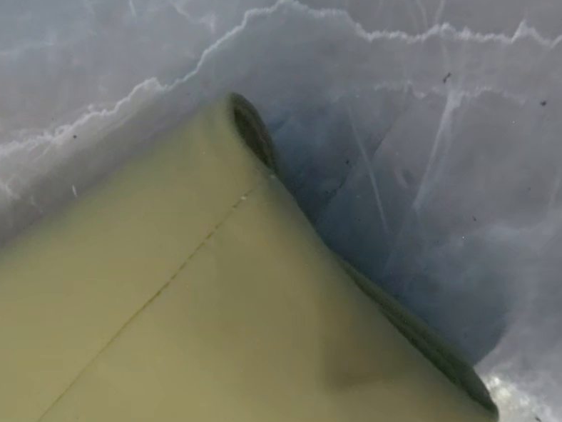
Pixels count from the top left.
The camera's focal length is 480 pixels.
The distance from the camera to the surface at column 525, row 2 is 9.6 centimetres.
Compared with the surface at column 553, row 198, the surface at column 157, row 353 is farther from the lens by 4.9 centimetres.
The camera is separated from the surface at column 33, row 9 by 18.3 centimetres.
